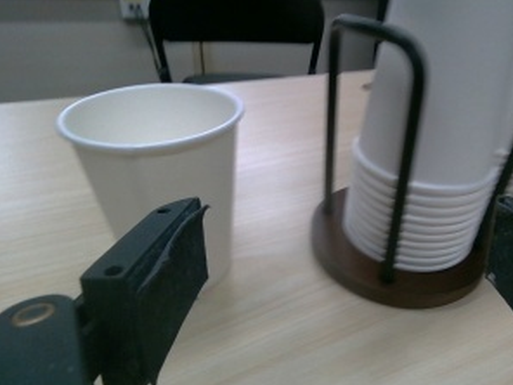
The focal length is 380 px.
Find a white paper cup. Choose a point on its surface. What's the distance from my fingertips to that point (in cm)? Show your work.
Where the fingertips would meet: at (342, 219), depth ≈ 11.4 cm
White paper cup: at (149, 132), depth ≈ 20.0 cm
Ahead = object depth − fingertip depth = 20.0 − 11.4 = 8.6 cm
Right of the fingertips ≈ -9.5 cm
Down from the fingertips ≈ -4.1 cm
Total distance = √(ahead² + right² + down²) = √(8.6² + (-9.5)² + (-4.1)²) = 13.5 cm
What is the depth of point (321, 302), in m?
0.195
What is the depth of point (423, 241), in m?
0.190
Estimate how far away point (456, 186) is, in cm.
17.5
